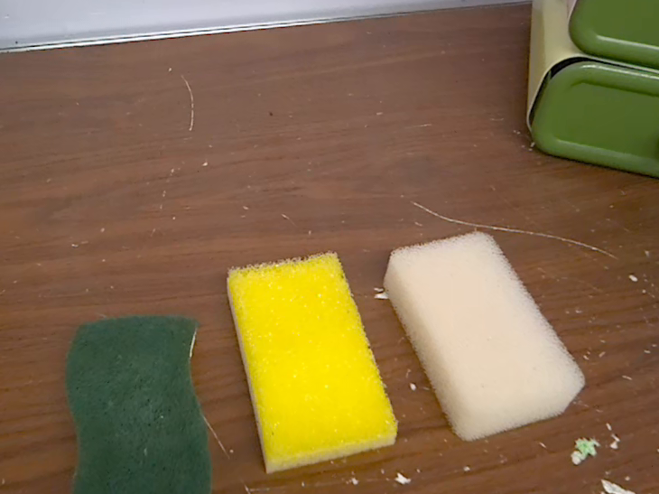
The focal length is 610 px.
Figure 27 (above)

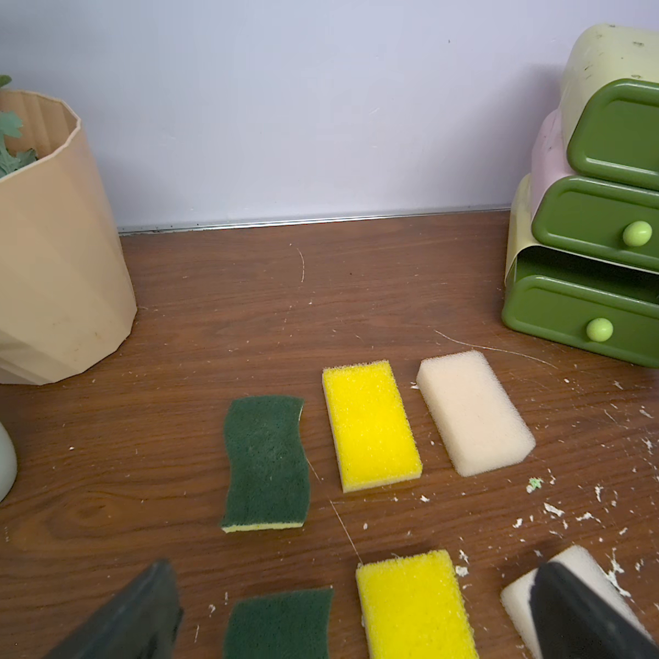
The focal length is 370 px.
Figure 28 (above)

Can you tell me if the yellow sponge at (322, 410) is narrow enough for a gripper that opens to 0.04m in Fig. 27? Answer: No.
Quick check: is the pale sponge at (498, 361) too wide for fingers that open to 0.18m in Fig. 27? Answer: No.
